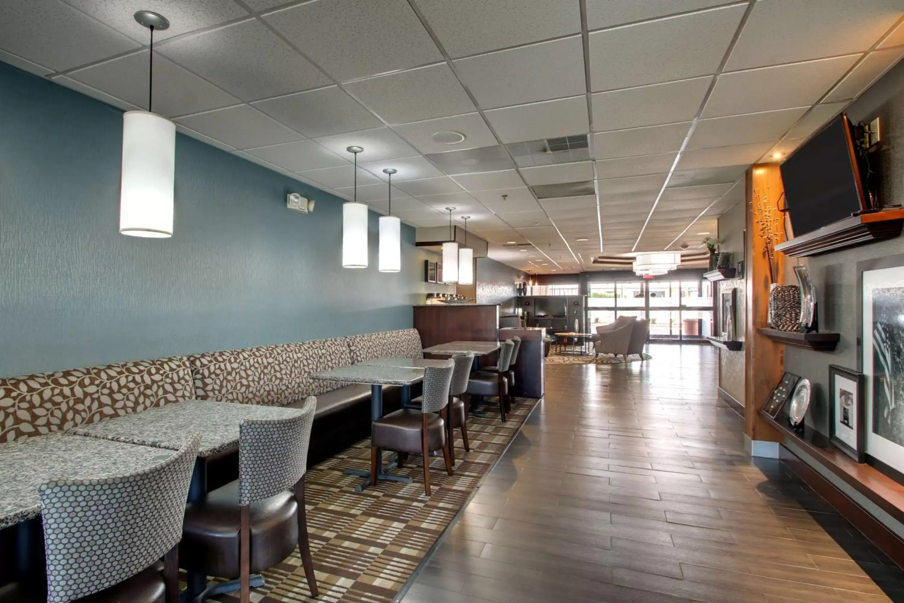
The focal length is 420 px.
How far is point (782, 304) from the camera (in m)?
3.404
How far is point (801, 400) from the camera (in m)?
3.186
